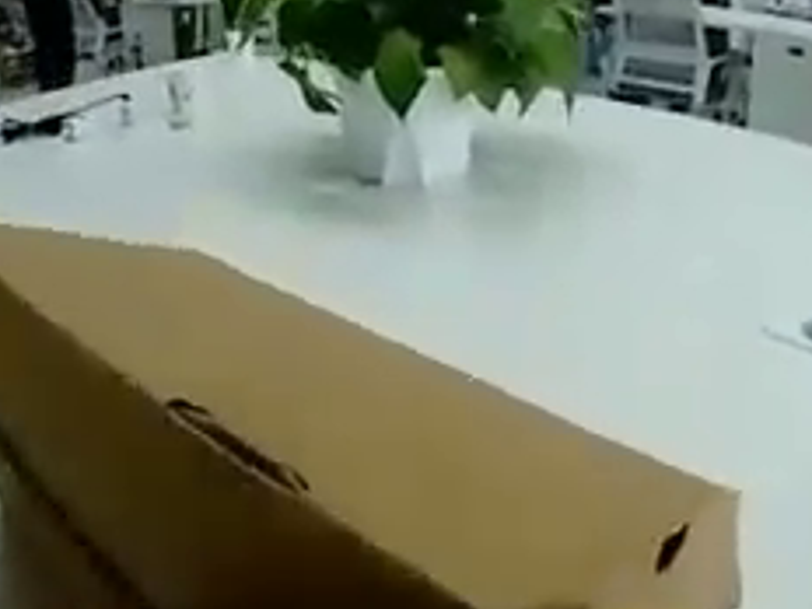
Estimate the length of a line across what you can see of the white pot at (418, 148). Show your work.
Actual size ≈ 13.9 cm
Opposite edges: (345, 134), (474, 126)
Size in the image = sqrt((474 - 345)^2 + (134 - 126)^2) = 129 px
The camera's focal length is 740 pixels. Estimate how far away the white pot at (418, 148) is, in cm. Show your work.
Distance from the camera = focal length * actual size / size in the image = 740 * 13.9 / 129 = 79.7 cm
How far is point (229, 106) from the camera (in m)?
1.23
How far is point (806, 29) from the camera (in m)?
2.62
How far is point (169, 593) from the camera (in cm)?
13.8
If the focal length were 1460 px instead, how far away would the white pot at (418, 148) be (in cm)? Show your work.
Distance from the camera = focal length * actual size / size in the image = 1460 * 13.9 / 129 = 157.3 cm
